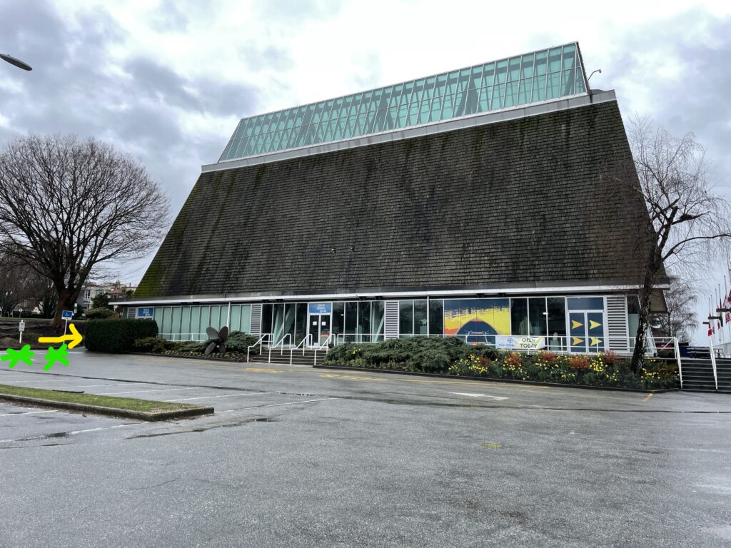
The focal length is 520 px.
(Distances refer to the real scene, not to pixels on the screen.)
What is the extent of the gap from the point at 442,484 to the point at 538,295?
21211mm

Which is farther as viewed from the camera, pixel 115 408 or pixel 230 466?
pixel 115 408

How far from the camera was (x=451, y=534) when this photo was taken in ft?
13.0

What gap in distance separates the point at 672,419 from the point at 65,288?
39.9m

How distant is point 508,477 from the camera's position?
5.62m

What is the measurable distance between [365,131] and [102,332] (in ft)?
73.2

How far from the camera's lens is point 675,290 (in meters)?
37.5

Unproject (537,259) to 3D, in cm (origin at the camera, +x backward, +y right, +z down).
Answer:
(-2533, 842, -72)

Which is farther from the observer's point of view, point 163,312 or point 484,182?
point 163,312

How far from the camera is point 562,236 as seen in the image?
83.6 ft

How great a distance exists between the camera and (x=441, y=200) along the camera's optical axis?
3022 cm

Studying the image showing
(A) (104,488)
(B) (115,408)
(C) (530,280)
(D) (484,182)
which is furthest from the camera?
(D) (484,182)

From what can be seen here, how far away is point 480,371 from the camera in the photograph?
69.3ft

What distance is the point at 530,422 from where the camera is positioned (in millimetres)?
9695

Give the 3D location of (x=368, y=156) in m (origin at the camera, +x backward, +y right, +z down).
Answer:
(-35.16, 0.22, -7.97)

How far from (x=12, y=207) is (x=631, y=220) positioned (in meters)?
36.7

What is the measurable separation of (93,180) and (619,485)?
38.7 meters

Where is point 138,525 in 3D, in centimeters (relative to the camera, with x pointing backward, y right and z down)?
(-399, -175, 194)

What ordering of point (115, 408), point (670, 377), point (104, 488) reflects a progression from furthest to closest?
point (670, 377)
point (115, 408)
point (104, 488)

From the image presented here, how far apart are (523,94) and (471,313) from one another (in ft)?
51.8

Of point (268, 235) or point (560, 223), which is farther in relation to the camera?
point (268, 235)

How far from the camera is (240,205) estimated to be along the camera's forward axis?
37688mm

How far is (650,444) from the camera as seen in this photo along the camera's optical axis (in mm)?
7875
